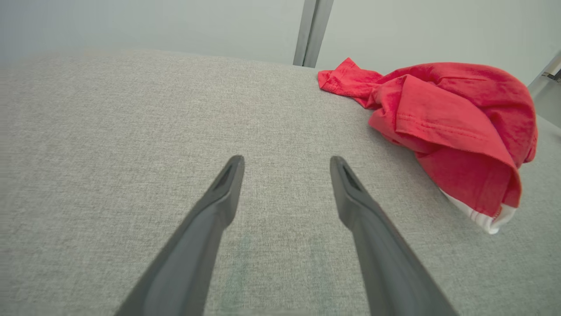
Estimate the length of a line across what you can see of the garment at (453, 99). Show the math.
Actual size ≈ 10.9 cm
Edges: (410, 150), (484, 65)
Size in pixels = √((484 - 410)² + (150 - 65)²) = 113 px
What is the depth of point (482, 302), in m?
0.142
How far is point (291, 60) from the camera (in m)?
0.674
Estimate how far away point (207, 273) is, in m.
0.067
